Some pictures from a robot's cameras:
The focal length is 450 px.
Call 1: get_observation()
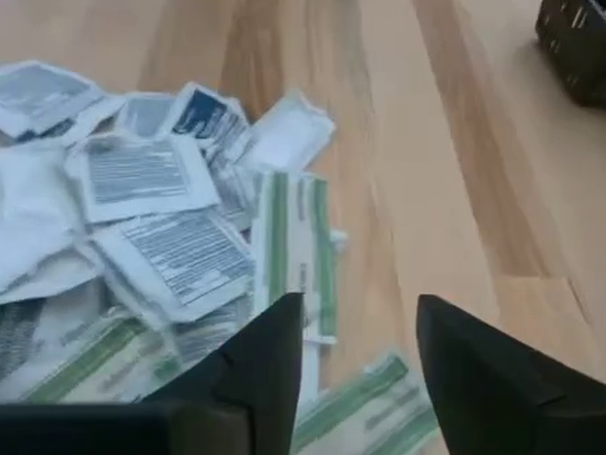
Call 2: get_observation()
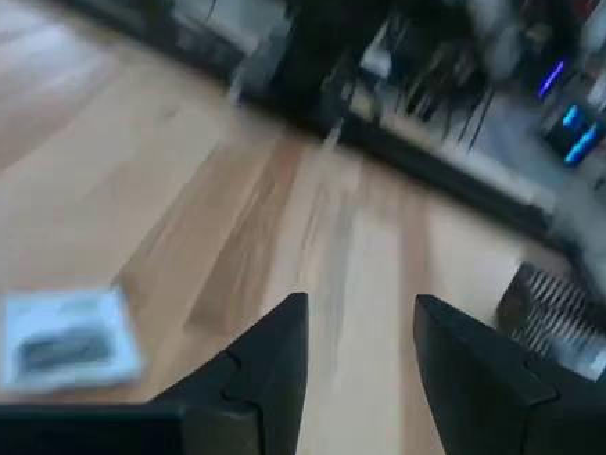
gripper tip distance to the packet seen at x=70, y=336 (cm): 15.5
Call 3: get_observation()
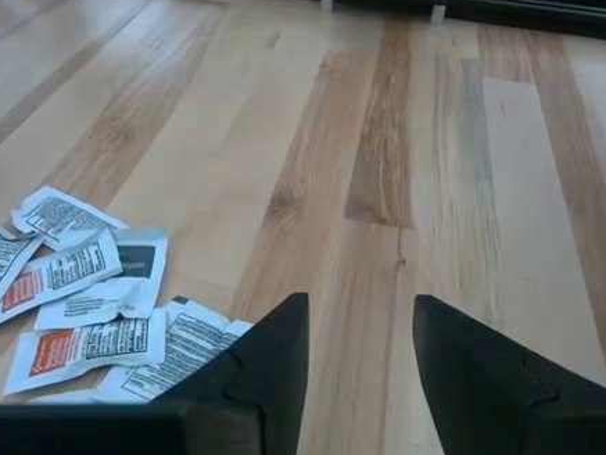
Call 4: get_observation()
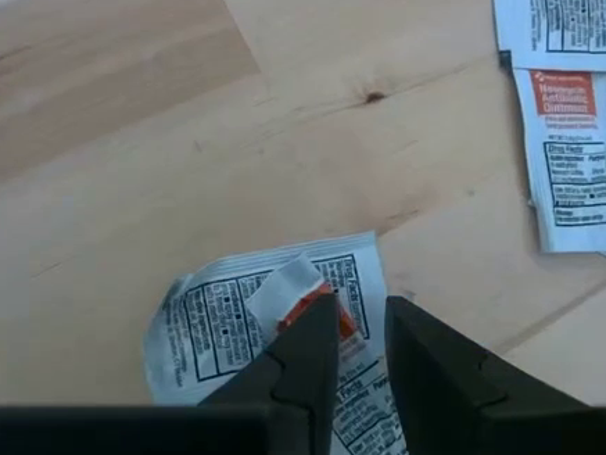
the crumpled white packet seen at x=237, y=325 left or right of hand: left
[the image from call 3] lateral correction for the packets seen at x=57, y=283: left
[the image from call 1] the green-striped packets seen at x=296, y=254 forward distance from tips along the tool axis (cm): 7.6
